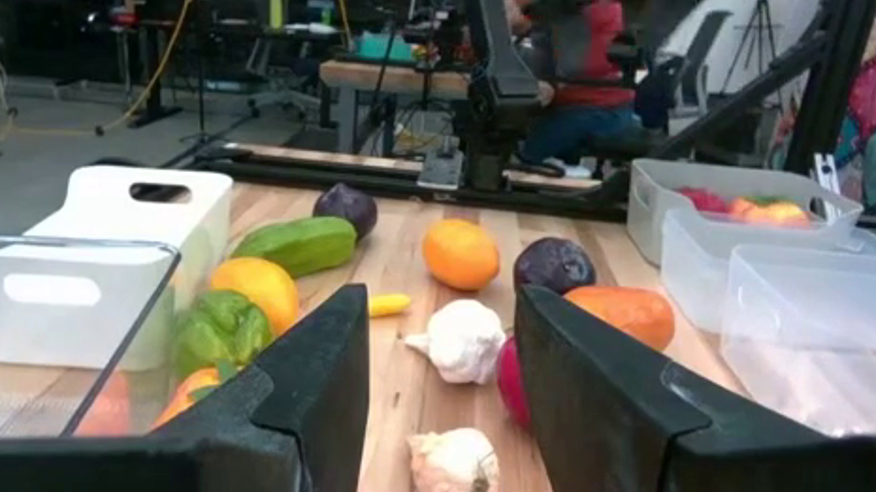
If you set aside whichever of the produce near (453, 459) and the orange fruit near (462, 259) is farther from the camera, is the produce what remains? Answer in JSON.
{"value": "yes"}
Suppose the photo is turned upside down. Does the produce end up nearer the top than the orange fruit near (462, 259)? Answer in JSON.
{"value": "yes"}
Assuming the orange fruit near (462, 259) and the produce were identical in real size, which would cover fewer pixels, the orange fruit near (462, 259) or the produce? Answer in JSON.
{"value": "the orange fruit"}
